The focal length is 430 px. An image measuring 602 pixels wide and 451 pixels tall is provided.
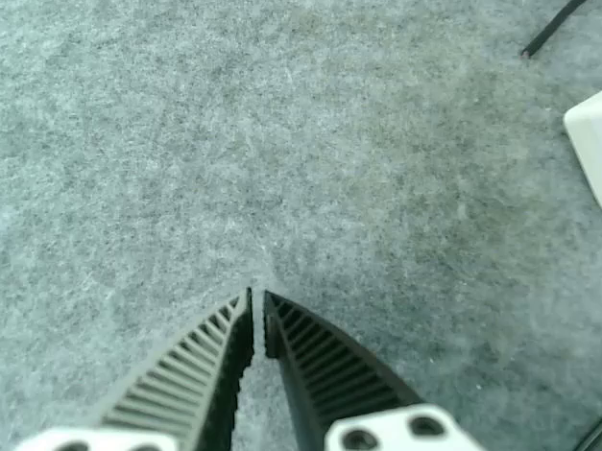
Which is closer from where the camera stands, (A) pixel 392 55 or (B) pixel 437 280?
(B) pixel 437 280

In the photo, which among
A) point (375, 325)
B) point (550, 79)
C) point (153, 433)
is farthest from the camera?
point (550, 79)

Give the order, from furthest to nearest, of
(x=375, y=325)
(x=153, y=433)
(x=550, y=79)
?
(x=550, y=79) > (x=375, y=325) > (x=153, y=433)

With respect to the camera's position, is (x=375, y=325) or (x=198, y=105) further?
(x=198, y=105)

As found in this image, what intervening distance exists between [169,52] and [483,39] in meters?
0.132

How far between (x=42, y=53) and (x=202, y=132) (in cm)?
8.3

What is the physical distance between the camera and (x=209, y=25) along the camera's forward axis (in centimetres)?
18.9

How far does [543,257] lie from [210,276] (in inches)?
4.69

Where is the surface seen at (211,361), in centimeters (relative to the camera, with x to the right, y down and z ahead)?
(-2.0, 3.0, 9.6)

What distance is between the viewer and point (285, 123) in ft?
0.571

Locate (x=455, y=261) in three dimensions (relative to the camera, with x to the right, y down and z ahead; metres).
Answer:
(0.055, 0.013, 0.155)

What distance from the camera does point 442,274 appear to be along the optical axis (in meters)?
0.154

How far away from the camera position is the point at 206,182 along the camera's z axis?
0.553ft

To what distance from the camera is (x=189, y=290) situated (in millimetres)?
157

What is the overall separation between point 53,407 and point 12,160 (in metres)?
0.098

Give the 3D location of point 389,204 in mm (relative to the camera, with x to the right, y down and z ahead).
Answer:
(33, -8, 163)

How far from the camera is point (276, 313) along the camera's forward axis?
11.6cm

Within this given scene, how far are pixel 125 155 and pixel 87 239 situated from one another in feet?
0.118

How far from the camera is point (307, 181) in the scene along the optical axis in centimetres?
16.7

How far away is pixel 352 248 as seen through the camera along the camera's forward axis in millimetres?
159

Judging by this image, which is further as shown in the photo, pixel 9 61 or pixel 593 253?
pixel 9 61

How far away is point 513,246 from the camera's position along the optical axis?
0.156 metres

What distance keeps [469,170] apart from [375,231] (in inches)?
1.71
